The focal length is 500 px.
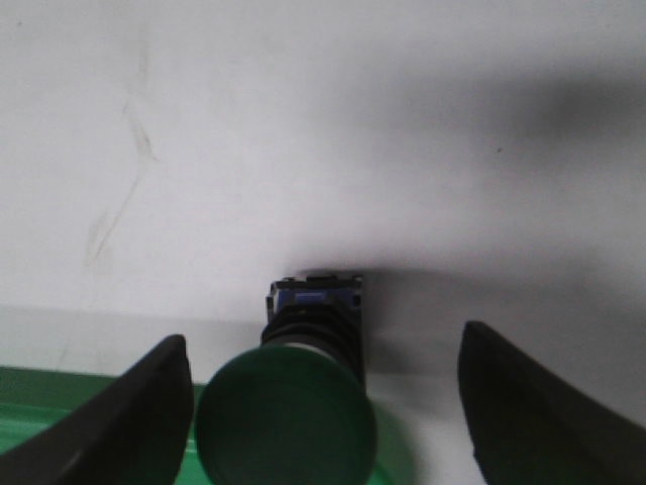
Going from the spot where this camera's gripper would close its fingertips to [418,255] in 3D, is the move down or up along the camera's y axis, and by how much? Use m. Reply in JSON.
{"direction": "up", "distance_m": 0.023}

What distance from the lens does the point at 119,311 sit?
0.189 metres

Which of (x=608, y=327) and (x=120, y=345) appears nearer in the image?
(x=608, y=327)

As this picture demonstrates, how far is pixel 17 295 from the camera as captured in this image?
0.634ft

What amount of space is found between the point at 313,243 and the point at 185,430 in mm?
85

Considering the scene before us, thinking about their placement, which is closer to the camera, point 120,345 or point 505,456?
point 505,456

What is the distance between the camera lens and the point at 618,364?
0.171 metres

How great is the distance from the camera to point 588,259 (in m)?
0.168

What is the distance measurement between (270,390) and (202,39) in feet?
0.415

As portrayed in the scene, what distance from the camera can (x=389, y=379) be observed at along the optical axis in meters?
0.181

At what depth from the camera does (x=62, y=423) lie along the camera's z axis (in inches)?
3.08

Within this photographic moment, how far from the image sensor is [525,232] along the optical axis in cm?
16.9

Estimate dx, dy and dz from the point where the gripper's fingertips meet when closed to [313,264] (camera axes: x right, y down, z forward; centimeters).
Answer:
(-0.5, -2.0, 6.2)

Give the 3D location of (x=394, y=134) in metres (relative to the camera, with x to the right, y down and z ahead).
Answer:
(0.025, -0.033, 0.170)

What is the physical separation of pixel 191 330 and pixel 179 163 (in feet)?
0.205

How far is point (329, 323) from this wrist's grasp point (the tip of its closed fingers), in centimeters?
2.5

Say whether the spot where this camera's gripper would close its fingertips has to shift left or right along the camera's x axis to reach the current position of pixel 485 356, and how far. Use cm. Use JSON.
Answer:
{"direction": "right", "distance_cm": 3.0}

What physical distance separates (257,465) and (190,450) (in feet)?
0.291

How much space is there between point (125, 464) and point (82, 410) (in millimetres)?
11

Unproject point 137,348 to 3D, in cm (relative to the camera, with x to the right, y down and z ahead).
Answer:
(-6.9, 4.4, 19.0)

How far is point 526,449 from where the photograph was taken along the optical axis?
0.273 feet

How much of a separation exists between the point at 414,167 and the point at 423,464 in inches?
4.24

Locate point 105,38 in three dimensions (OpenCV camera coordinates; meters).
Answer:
(-0.077, -0.068, 0.179)

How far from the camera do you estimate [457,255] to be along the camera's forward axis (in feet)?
0.566

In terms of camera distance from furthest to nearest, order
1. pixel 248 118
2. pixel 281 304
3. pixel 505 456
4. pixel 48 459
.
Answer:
pixel 248 118, pixel 281 304, pixel 505 456, pixel 48 459

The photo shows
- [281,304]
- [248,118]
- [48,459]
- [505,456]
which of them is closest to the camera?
[48,459]
